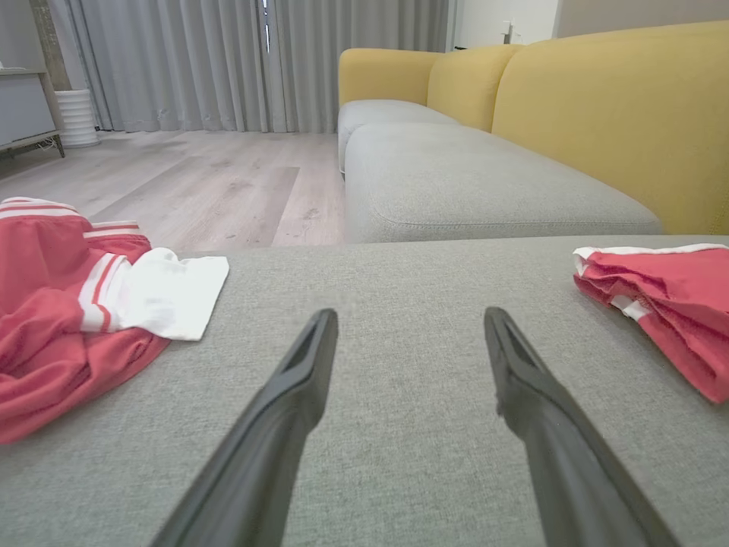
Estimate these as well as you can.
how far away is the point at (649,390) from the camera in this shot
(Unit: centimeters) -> 19.0 centimeters.
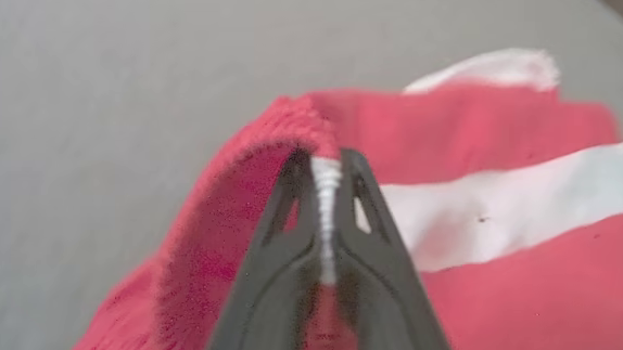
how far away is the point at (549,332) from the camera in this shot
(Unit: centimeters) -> 18.5 centimeters.
